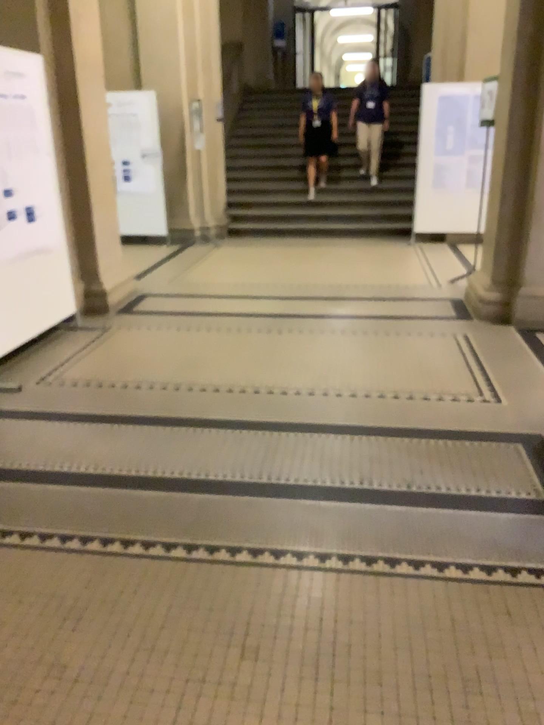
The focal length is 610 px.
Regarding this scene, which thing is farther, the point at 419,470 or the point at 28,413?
the point at 28,413

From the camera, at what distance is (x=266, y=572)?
2092 millimetres

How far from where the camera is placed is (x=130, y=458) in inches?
112

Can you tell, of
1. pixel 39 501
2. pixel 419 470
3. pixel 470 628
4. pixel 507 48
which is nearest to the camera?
pixel 470 628

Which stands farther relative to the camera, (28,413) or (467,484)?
(28,413)

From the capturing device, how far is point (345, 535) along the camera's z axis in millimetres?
2270

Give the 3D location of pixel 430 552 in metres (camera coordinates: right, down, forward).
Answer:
(0.57, 0.70, 2.17)

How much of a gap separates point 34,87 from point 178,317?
1.91 m

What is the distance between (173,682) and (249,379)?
219 centimetres

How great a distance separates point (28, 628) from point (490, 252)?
4153 millimetres

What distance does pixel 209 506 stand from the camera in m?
2.46

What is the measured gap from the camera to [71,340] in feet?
14.6

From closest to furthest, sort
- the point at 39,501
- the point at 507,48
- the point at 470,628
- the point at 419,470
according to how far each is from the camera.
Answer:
the point at 470,628, the point at 39,501, the point at 419,470, the point at 507,48

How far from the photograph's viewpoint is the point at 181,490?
258 centimetres

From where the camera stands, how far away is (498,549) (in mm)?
2176

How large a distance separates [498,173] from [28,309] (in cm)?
350

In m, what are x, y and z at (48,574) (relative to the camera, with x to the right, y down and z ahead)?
(-0.76, 0.76, 2.10)

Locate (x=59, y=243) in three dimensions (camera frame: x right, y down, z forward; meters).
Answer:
(-1.52, -0.80, 4.41)

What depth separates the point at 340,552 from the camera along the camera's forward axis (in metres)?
2.18

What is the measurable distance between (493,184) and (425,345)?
4.59 ft

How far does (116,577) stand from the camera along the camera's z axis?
2.08 m

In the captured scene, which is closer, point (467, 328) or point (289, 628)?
point (289, 628)

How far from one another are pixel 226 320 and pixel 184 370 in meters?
1.09
